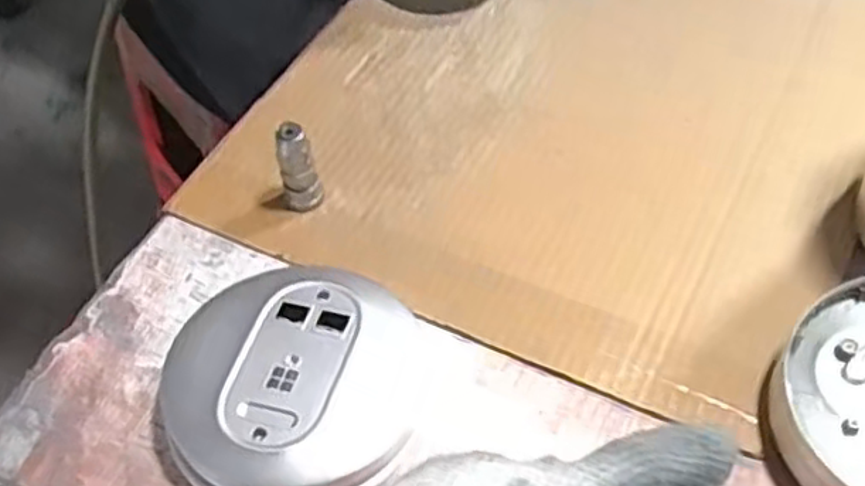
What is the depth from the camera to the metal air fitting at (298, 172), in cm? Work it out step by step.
Opposite edges: (290, 121), (306, 212)
True size across the view ≈ 5.4 cm
Size in the image = √((306 − 290)² + (212 − 121)²) = 92 px
Focal length ≈ 870 px
Distance from the camera = focal length × true size / size in the image = 870 × 5.4 / 92 = 51.1 cm
